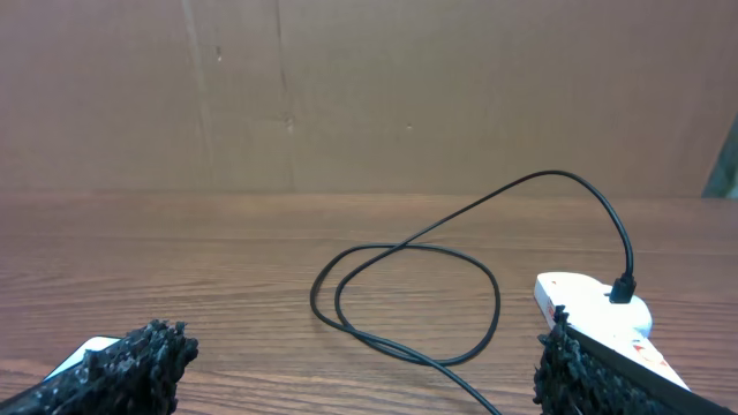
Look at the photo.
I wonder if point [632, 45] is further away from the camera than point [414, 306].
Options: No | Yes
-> Yes
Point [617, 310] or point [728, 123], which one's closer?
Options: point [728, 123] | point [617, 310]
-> point [617, 310]
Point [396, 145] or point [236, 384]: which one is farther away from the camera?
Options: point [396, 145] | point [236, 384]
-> point [396, 145]
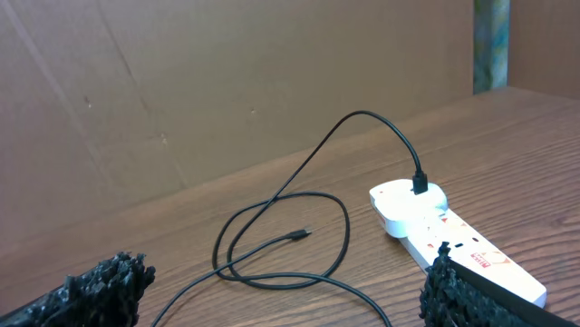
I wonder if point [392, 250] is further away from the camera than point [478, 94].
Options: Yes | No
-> No
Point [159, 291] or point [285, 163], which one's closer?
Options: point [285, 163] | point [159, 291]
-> point [159, 291]
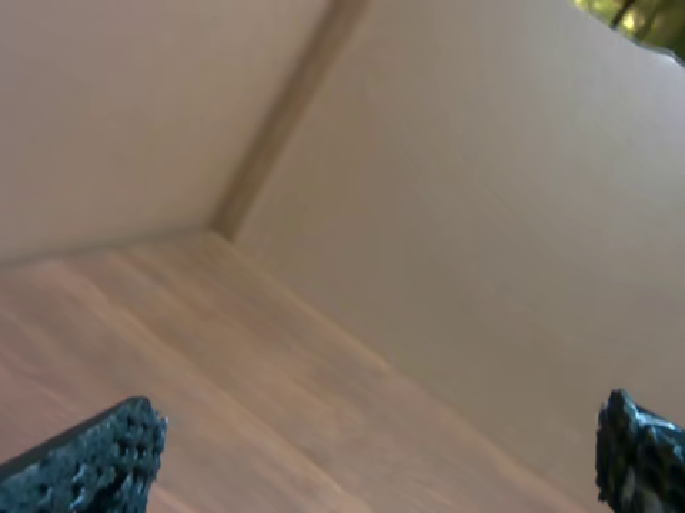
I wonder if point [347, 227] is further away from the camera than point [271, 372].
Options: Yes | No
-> Yes
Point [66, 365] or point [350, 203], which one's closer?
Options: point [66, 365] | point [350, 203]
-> point [66, 365]
